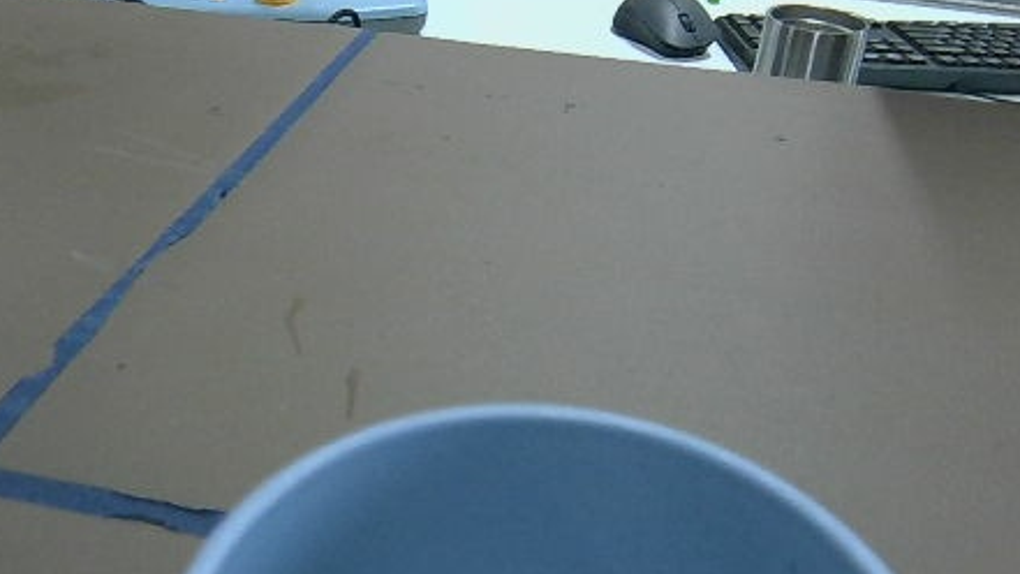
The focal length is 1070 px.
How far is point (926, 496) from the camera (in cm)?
29.4
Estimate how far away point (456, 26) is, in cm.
95.2
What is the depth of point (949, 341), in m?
0.360
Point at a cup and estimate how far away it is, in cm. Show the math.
Pixel: (810, 42)
Endpoints: (762, 37), (863, 49)
Size in the image = √((863 − 762)² + (49 − 37)²) = 102 px
Physical size ≈ 5.5 cm
Depth = focal length × physical size / size in the image = 1070 × 5.5 / 102 = 57.7 cm
